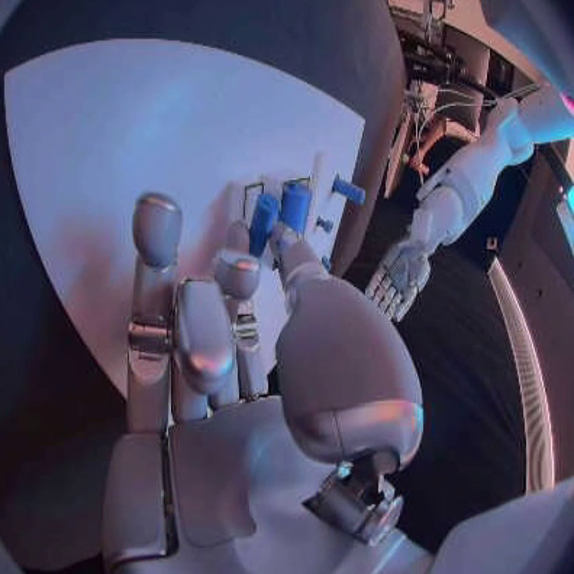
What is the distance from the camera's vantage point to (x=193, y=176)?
0.313 feet

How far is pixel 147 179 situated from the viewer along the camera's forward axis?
0.074 meters

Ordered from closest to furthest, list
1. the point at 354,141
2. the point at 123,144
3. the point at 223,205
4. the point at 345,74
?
the point at 123,144 < the point at 223,205 < the point at 345,74 < the point at 354,141

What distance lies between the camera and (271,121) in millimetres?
124

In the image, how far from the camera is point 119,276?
0.079 metres

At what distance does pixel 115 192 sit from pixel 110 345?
0.074 m

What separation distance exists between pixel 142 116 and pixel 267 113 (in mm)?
87

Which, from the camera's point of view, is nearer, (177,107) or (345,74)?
(177,107)

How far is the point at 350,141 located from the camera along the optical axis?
25.5 centimetres

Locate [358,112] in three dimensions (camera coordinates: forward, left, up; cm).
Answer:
(24.6, -11.5, 21.4)

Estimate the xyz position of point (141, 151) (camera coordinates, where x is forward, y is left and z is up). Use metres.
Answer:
(0.065, 0.066, 0.051)

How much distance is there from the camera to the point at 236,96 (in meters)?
0.093

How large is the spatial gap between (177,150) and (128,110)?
0.031 metres

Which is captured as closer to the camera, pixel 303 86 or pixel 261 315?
pixel 303 86

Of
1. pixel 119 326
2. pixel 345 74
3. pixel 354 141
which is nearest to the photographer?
pixel 119 326

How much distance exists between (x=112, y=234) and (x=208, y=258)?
0.068 m

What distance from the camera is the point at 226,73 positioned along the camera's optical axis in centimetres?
8.1

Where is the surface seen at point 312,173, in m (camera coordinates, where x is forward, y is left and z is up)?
(0.200, -0.029, 0.100)

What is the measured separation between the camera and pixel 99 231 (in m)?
0.062

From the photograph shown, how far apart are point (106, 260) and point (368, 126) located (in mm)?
412

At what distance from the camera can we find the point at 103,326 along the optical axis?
7.8 centimetres

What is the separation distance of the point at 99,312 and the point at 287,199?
0.463ft

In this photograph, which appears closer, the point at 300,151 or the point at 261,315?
the point at 300,151
